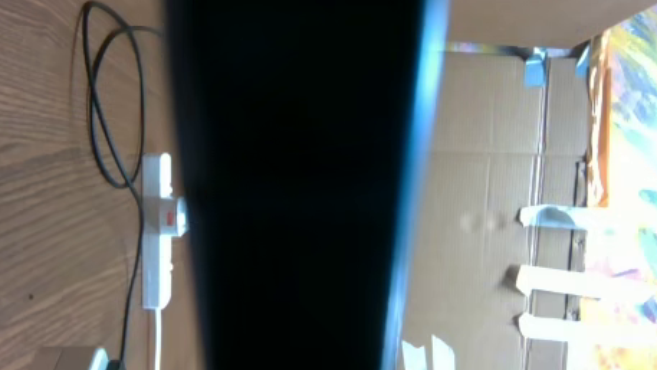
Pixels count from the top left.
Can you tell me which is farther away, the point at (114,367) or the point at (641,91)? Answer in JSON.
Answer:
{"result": "point at (641,91)"}
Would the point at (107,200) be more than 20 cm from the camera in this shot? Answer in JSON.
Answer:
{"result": true}
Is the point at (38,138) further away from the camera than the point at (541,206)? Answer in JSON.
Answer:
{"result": false}
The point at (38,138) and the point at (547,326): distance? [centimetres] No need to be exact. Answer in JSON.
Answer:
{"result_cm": 112}
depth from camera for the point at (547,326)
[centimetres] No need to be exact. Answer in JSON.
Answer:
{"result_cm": 111}
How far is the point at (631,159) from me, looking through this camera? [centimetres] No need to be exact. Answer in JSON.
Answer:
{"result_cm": 109}
